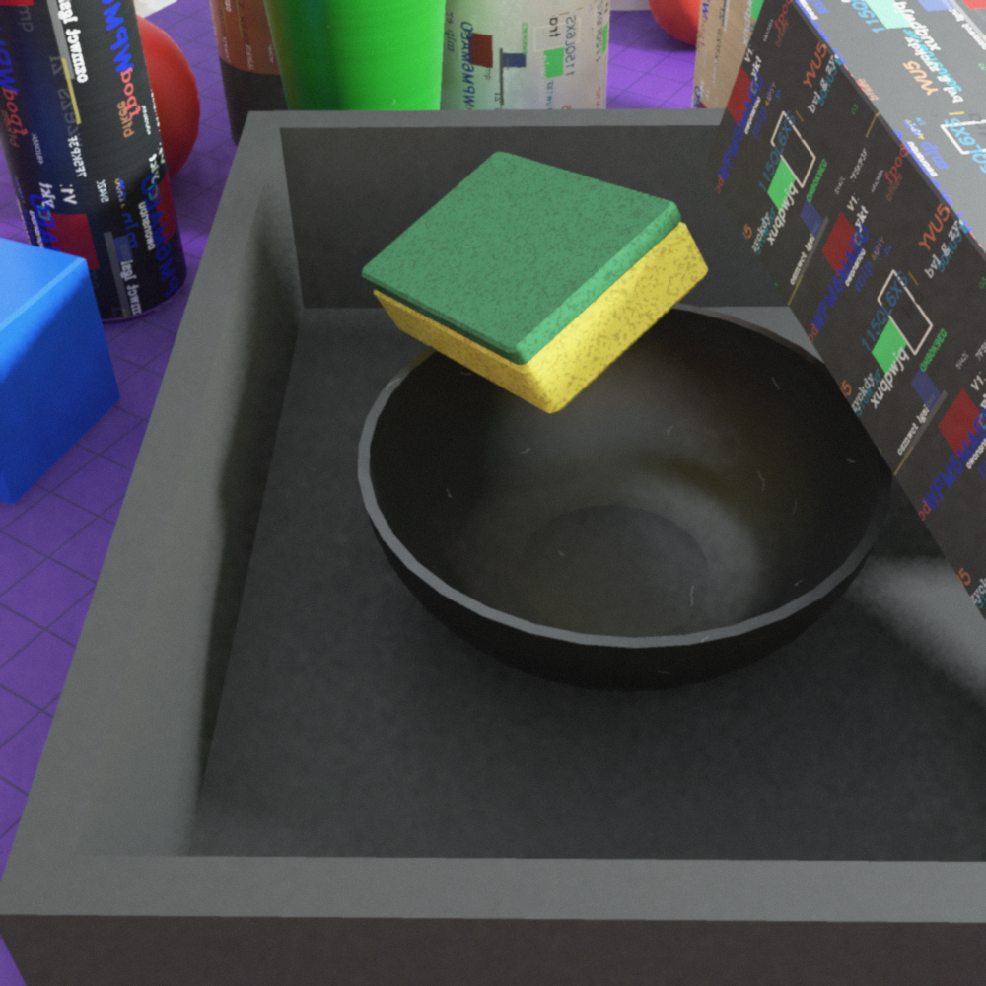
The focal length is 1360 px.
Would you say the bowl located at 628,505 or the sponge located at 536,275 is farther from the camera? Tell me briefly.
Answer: The bowl.
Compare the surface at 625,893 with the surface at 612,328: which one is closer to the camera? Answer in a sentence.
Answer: The surface at 625,893 is closer.
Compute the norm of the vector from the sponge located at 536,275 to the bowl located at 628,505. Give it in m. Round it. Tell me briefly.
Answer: About 0.09 m apart.
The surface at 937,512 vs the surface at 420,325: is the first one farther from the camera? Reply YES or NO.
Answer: NO
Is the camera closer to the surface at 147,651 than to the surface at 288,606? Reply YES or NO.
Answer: YES
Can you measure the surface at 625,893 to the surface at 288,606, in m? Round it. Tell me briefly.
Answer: 0.17 m or so.
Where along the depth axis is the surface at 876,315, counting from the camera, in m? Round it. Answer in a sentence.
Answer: It's about 0.34 m away.
